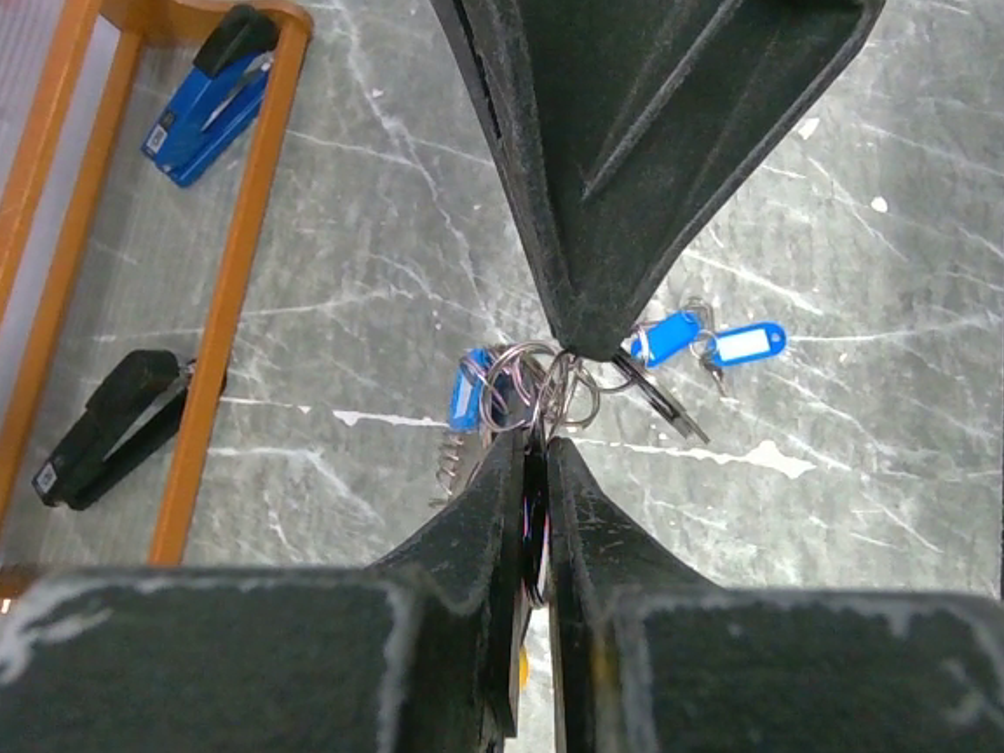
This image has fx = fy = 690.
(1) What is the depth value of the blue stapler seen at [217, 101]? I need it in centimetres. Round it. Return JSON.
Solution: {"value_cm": 54}
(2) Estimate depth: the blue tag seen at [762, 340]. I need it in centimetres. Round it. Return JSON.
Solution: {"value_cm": 43}
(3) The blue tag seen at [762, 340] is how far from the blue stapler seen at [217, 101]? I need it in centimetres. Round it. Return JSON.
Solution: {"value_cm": 46}
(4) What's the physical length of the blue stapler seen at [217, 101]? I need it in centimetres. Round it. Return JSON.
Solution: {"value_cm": 15}
